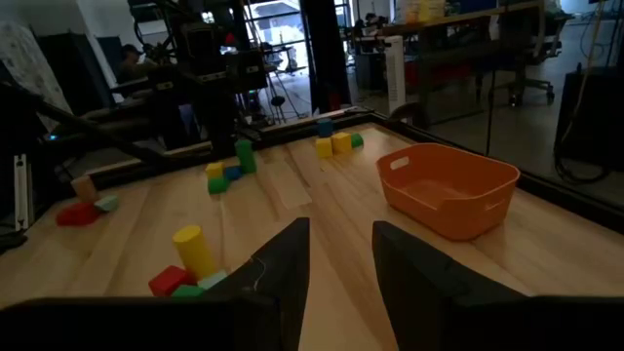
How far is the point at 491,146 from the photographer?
261.5cm

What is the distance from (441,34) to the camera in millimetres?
3247

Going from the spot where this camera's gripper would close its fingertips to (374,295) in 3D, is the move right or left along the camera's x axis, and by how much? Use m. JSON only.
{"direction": "right", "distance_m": 0.045}

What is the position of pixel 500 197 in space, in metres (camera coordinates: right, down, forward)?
(0.192, 0.020, 0.327)

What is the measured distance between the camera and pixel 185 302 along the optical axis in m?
0.035

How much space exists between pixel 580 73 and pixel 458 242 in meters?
2.375

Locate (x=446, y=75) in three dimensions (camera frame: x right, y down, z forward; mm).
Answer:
(1399, -1103, 3380)

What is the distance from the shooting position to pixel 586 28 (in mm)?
3160

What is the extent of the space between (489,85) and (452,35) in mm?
862

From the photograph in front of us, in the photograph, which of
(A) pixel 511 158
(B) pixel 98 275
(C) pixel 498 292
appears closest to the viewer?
(C) pixel 498 292

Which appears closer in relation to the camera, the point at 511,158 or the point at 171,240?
the point at 171,240

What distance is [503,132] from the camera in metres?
2.849

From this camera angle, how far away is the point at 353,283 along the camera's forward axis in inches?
12.40

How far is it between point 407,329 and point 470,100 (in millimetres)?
4164

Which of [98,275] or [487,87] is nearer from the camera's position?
[98,275]

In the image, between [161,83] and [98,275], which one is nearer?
[98,275]

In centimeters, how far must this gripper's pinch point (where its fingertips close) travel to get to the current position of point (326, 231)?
29.8

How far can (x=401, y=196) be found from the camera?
15.32 inches

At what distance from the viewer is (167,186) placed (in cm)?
63.4

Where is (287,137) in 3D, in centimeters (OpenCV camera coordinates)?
(-6.9, -9.8, 76.9)

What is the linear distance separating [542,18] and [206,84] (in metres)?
4.151

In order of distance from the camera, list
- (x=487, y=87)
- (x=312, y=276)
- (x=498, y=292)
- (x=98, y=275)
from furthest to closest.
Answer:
1. (x=487, y=87)
2. (x=98, y=275)
3. (x=312, y=276)
4. (x=498, y=292)

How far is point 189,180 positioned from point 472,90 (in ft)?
13.296

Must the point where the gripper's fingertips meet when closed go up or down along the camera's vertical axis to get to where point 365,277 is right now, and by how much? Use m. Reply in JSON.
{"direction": "down", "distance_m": 0.082}

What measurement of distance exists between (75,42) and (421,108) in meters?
4.570

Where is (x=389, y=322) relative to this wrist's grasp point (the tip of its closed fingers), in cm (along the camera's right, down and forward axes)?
(5.2, 10.4, 15.9)

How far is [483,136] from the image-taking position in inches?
111.07
